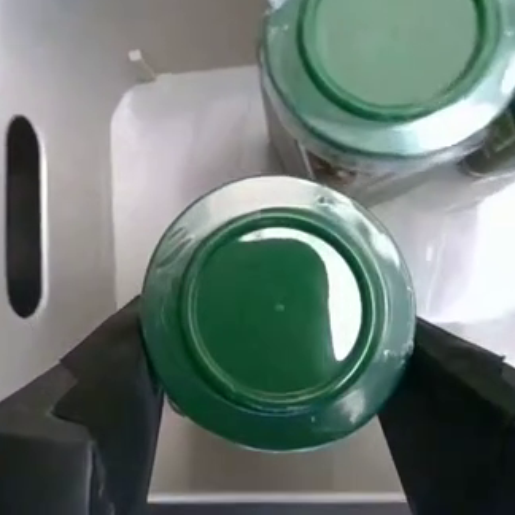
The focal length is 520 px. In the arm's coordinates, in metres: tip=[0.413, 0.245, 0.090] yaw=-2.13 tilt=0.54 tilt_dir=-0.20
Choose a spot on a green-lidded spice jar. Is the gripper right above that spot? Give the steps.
Green-lidded spice jar: at (277, 312)
Going straight down, the gripper lands at: (267, 319)
Offset right in the image ~ 0.005 m
Offset up in the image ~ 0.002 m
Image right, in the arm's axes = (cos(yaw), sin(yaw)) = (cos(-2.13), sin(-2.13)) = (-0.531, -0.848)
Image up, in the arm's axes = (-sin(yaw), cos(yaw)) = (0.848, -0.531)
Move = offset right * image right + offset up * image up = 0.005 * (-0.531, -0.848) + 0.002 * (0.848, -0.531) = (-0.001, -0.005) m
Goal = tip + move = (0.413, 0.245) + (-0.001, -0.005) = (0.412, 0.240) m
Length of the move = sqrt((-0.001)**2 + (-0.005)**2) = 0.005 m
Lined up (within 0.02 m)? 0.005 < 0.02, so yes
